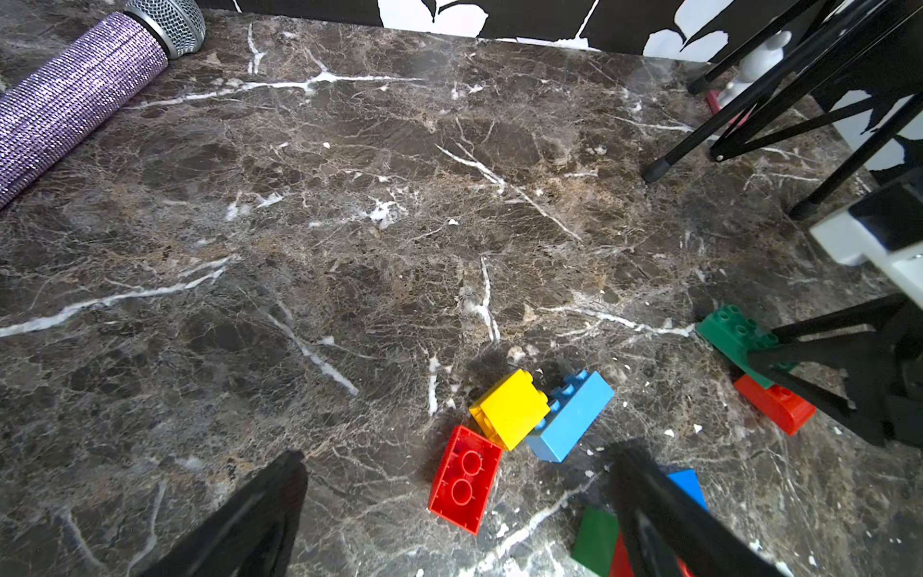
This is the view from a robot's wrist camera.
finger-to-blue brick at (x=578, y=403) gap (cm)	16
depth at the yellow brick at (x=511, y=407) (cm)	21
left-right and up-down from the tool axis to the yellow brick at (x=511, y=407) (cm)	right 4 and down 8
